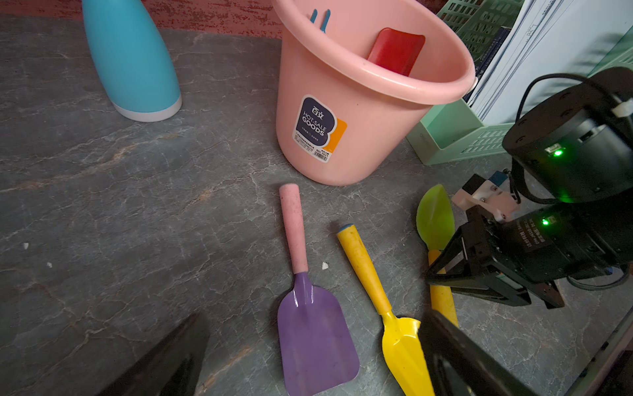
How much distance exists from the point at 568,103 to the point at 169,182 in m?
0.371

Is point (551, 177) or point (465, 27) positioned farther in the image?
point (465, 27)

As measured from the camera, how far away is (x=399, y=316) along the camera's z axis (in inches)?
10.61

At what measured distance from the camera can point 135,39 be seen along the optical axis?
23.6 centimetres

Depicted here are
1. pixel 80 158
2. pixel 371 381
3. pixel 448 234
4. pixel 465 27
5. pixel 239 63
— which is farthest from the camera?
pixel 465 27

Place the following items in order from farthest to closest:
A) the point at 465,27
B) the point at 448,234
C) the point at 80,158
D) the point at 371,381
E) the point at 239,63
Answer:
the point at 465,27, the point at 239,63, the point at 448,234, the point at 80,158, the point at 371,381

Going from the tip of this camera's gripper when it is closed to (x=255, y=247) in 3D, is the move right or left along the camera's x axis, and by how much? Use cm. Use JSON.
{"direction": "left", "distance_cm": 6.9}

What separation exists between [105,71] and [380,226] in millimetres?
383

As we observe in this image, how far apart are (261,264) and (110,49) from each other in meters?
0.267

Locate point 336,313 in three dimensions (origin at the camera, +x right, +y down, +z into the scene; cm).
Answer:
(2.4, 11.7, 23.8)

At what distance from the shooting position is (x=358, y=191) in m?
0.348

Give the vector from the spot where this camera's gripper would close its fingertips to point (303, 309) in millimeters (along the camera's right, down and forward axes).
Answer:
(-12, 64, 144)

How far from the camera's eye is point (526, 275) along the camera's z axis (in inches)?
7.88

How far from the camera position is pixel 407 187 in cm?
38.2

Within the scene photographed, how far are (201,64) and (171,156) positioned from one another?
0.641 ft

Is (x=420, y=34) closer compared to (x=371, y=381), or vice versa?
(x=371, y=381)

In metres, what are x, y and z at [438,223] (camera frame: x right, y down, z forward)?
(0.186, 0.037, 0.331)

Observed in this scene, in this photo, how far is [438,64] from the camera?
25.9cm

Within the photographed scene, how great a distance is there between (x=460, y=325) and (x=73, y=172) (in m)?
0.492

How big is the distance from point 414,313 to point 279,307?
171 millimetres

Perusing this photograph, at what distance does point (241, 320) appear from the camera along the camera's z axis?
0.223 m

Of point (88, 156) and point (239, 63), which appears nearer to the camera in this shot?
point (88, 156)

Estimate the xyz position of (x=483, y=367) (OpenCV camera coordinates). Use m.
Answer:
(0.049, 0.046, 0.064)

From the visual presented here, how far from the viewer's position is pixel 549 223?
0.185 m

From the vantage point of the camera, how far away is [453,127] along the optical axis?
1.384 ft

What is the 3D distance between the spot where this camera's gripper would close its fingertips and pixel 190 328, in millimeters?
48

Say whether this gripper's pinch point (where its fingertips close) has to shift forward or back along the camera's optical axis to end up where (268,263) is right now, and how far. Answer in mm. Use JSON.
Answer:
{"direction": "forward", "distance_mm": 162}
